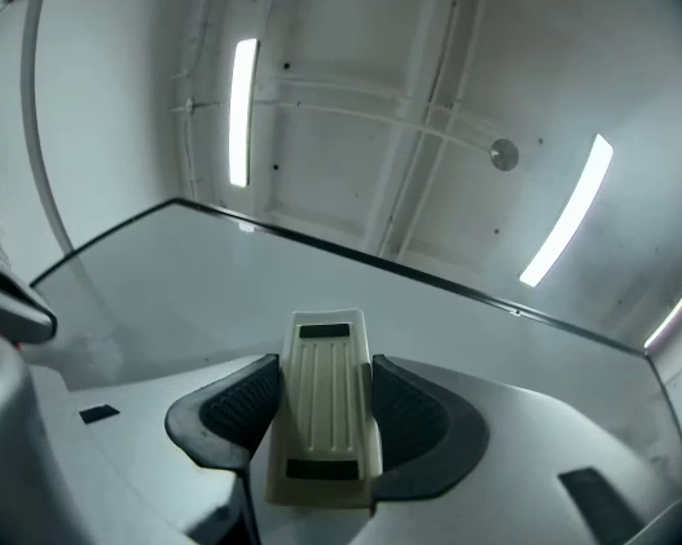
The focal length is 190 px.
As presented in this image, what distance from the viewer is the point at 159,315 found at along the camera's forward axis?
137 millimetres

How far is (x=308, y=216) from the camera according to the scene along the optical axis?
225.0 cm

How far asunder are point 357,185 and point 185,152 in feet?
7.192

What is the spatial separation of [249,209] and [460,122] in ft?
8.308

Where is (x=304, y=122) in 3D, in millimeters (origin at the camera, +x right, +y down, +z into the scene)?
(-350, -1478, 1594)

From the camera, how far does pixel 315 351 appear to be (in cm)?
10.2

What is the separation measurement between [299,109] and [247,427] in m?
2.232

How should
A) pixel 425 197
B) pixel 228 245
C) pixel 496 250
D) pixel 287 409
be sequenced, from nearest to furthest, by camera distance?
pixel 287 409, pixel 228 245, pixel 425 197, pixel 496 250

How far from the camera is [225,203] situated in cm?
232.2

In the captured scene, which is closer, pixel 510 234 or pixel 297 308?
pixel 297 308

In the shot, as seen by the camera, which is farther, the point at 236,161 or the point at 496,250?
the point at 496,250

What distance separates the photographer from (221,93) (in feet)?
4.628

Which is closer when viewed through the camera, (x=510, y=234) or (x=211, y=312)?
(x=211, y=312)

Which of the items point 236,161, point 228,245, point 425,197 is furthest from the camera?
point 425,197

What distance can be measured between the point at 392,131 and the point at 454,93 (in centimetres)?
64.2

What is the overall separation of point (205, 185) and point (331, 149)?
175.9 centimetres

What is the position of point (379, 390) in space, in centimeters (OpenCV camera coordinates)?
(1.9, 5.7, 8.8)

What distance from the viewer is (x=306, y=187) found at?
2.024m

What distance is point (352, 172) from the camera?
182.5 cm

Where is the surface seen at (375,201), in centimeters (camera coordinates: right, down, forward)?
(35.5, -71.1, 186.9)

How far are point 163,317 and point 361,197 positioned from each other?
203.6cm

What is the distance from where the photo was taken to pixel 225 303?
6.51 inches

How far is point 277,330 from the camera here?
0.156 metres
